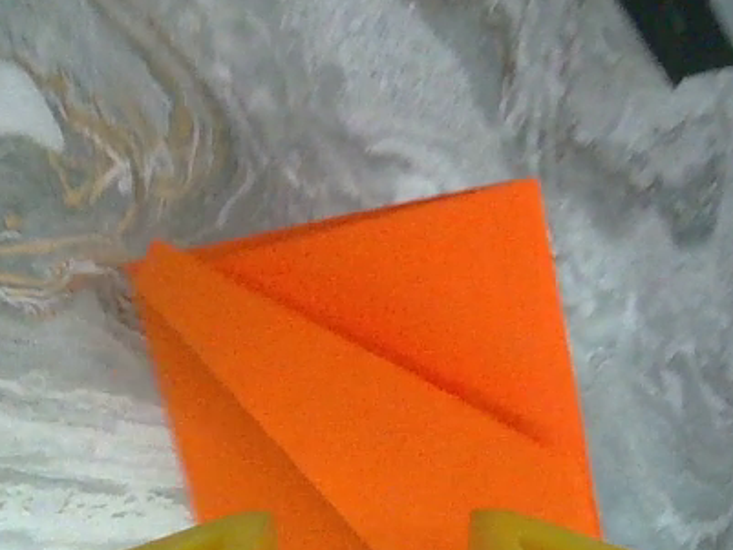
more distant: the surface at x=0, y=519 or the surface at x=216, y=31	the surface at x=216, y=31
camera-to-surface at x=196, y=106 distance	18.4 cm
the surface at x=4, y=465 distance to camera	14.6 cm
viewer distance to the surface at x=17, y=231	15.0 cm
depth to the surface at x=172, y=81	17.9 cm
the surface at x=13, y=44 camera depth	15.2 cm
